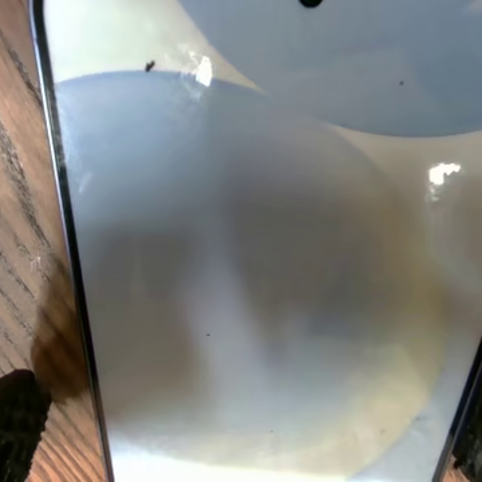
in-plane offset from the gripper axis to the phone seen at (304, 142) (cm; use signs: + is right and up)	0.9, 5.6
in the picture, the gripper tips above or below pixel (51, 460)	above
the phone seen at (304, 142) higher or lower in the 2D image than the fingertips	higher
